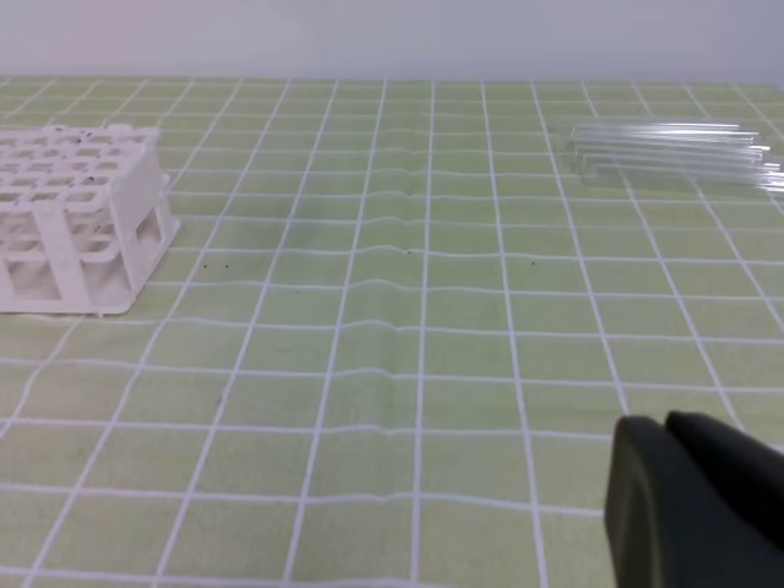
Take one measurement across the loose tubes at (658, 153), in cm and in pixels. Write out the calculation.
Physical size ≈ 15.3 cm
Edge pixels: (564, 150), (768, 158)
Apparent size = √((768 - 564)² + (158 - 150)²) = 204 px
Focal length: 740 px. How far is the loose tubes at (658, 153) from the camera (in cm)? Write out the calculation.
Depth = focal length × physical size / apparent size = 740 × 15.3 / 204 = 55.5 cm
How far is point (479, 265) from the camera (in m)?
0.445
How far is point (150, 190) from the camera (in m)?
0.436
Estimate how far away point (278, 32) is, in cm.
73.1
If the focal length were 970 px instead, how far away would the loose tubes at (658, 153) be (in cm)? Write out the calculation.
Depth = focal length × physical size / apparent size = 970 × 15.3 / 204 = 72.8 cm
